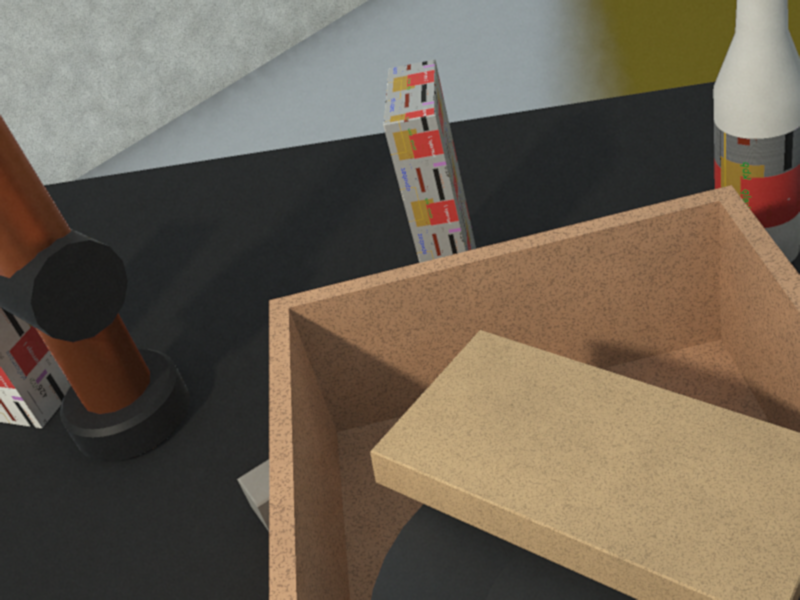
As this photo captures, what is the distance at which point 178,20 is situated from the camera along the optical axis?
3.008 meters

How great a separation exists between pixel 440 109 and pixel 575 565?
0.357 meters

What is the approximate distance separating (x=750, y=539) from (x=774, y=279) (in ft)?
0.558

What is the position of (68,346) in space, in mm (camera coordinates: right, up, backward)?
(-227, -32, -642)

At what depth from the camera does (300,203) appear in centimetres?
91.6

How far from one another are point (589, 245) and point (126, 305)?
452 mm

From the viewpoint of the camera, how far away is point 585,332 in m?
0.630

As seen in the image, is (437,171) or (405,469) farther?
(437,171)

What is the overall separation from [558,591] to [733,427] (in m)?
0.116

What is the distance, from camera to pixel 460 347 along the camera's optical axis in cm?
62.6

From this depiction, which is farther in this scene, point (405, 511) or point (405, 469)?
point (405, 511)

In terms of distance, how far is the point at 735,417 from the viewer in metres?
0.458

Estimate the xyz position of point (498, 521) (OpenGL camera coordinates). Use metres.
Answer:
(0.046, -0.104, -0.438)

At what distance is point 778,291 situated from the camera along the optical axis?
512mm

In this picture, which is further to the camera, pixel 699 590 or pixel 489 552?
pixel 489 552

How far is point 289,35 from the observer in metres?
3.336

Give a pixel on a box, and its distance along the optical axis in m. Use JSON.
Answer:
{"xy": [426, 161], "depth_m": 0.645}

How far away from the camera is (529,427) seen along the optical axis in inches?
18.44
